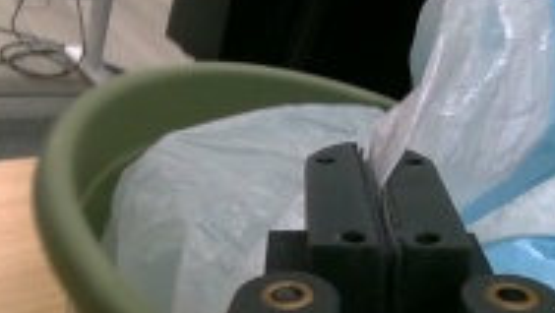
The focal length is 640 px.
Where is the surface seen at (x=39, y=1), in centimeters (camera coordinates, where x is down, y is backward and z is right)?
(-57.5, -253.8, -88.4)

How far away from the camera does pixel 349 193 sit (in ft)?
0.335

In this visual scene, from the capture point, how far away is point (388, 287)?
0.088 metres

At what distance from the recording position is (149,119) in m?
0.249

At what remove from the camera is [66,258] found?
0.150 metres

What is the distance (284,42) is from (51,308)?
155.2cm

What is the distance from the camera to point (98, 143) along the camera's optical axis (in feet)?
0.701

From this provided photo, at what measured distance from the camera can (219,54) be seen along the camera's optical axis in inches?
76.57

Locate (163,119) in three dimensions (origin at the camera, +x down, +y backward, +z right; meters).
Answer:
(-0.014, -0.259, -0.044)

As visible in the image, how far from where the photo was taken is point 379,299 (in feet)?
0.280

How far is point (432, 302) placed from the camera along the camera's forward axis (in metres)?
0.086

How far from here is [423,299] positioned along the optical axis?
8.6cm

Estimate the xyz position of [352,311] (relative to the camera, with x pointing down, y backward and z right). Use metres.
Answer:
(0.021, -0.086, 0.010)

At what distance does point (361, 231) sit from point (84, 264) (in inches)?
3.20
